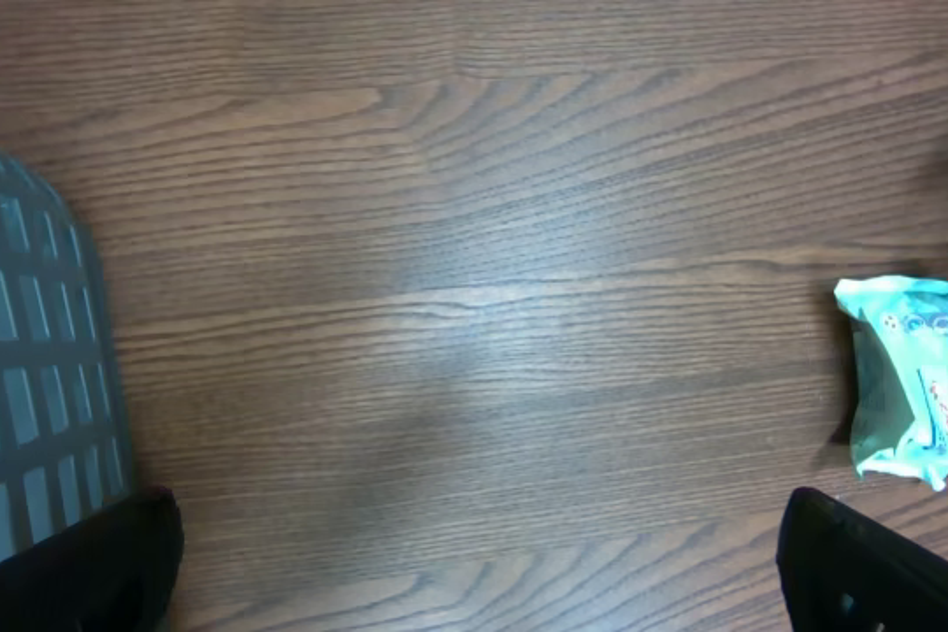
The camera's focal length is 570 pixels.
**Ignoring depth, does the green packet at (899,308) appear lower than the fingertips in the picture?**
no

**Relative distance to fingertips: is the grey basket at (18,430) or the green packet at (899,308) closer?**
grey basket

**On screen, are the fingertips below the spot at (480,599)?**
no

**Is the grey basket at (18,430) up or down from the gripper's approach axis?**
down

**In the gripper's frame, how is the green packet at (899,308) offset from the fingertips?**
10.4 inches right / 3.0 inches down / 9.6 inches forward

